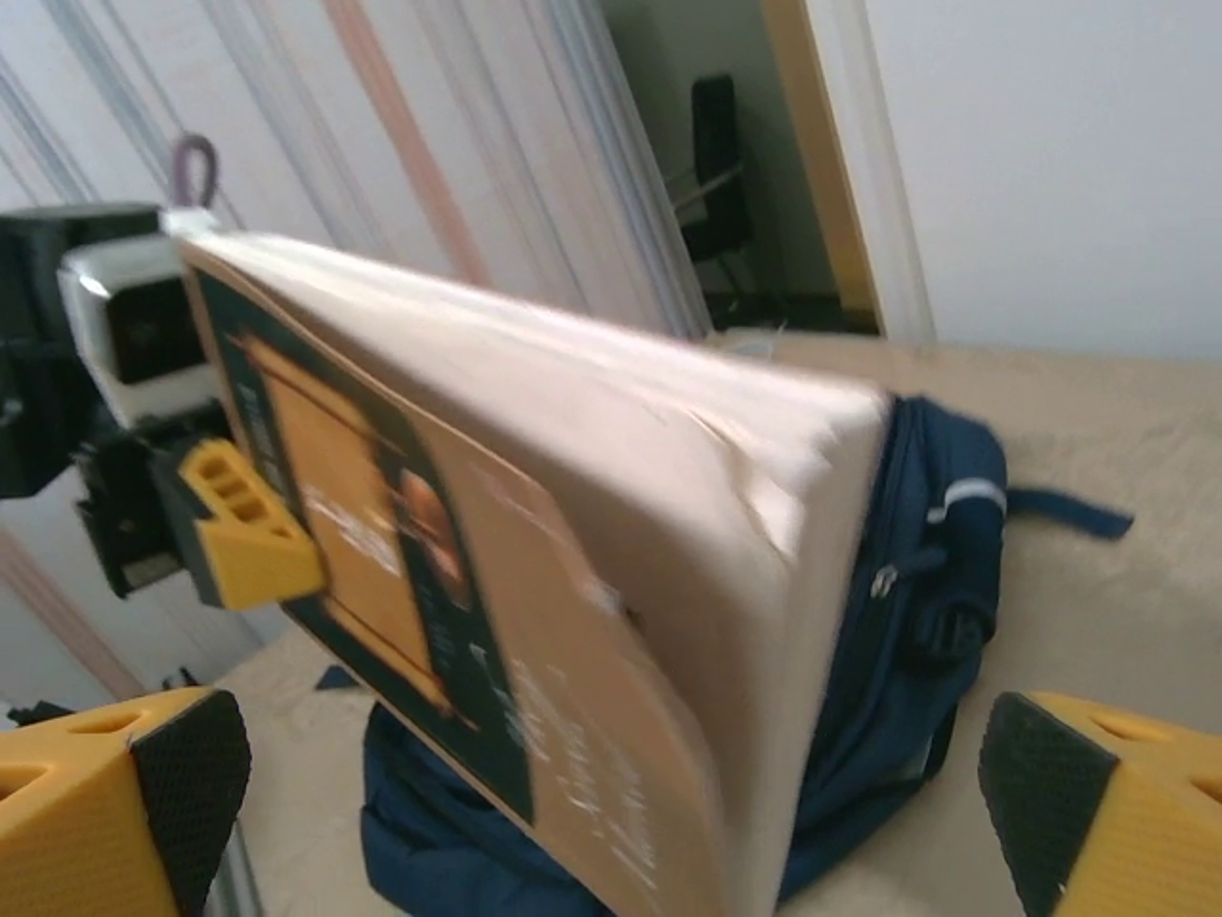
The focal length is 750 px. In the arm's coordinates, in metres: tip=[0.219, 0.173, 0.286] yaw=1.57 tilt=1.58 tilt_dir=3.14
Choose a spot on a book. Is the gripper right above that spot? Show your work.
Book: at (535, 575)
Spot straight below the gripper: below the image
Gap right in the image ≈ -0.018 m
Gap up in the image ≈ 0.046 m
Image right, in the arm's axes = (cos(yaw), sin(yaw)) = (cos(1.57), sin(1.57)) = (0.001, 1.000)
Image up, in the arm's axes = (-sin(yaw), cos(yaw)) = (-1.000, 0.001)
Move = gap right × image right + gap up × image up = -0.018 × (0.001, 1.000) + 0.046 × (-1.000, 0.001) = (-0.046, -0.018) m
New position = tip + move = (0.219, 0.173) + (-0.046, -0.018) = (0.173, 0.155) m
Distance to move = √((-0.046)² + (-0.018)²) = 0.049 m
Lined up (within 0.02 m)? 0.049 ≥ 0.02, so no
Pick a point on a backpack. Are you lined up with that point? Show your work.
Backpack: at (917, 575)
Spot straight below the gripper: below the image
Gap right in the image ≈ 0.092 m
Gap up in the image ≈ 0.281 m
Image right, in the arm's axes = (cos(yaw), sin(yaw)) = (cos(1.57), sin(1.57)) = (0.001, 1.000)
Image up, in the arm's axes = (-sin(yaw), cos(yaw)) = (-1.000, 0.001)
Move = gap right × image right + gap up × image up = 0.092 × (0.001, 1.000) + 0.281 × (-1.000, 0.001) = (-0.281, 0.092) m
New position = tip + move = (0.219, 0.173) + (-0.281, 0.092) = (-0.062, 0.265) m
Distance to move = √((-0.281)² + 0.092²) = 0.296 m
Lined up (within 0.02 m)? 0.296 ≥ 0.02, so no
